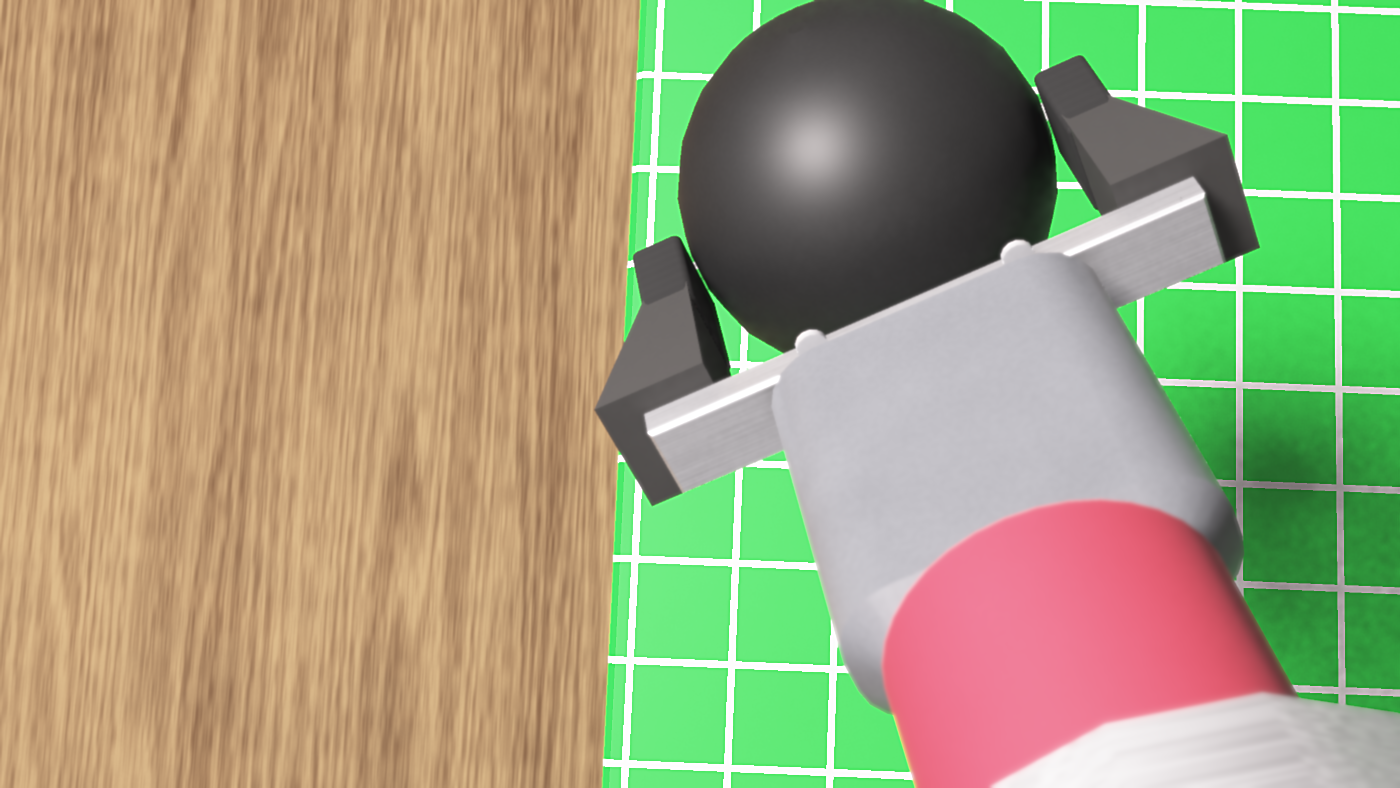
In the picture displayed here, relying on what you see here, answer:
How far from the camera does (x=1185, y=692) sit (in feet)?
0.641

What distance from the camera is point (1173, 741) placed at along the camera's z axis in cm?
17.5

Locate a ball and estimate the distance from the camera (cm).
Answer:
(859, 164), 29.9 cm

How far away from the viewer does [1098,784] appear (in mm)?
174

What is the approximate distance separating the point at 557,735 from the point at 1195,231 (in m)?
1.017

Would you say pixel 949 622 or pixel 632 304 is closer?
pixel 949 622

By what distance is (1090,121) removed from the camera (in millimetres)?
301

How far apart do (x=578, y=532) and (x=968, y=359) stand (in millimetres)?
1022

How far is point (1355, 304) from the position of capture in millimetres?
538

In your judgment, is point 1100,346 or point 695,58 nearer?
point 1100,346

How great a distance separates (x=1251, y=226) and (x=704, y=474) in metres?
0.094

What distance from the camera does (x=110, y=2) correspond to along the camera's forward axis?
1.331m

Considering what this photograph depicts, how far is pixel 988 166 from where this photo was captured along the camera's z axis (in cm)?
30.4

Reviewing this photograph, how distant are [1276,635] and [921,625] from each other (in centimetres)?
33.4

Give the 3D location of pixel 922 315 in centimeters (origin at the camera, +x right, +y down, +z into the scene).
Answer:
(3.3, -1.2, 27.5)

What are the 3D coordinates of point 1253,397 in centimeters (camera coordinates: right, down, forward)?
(15.9, 0.1, 53.4)

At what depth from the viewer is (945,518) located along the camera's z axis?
0.241 meters

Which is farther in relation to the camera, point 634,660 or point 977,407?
point 634,660
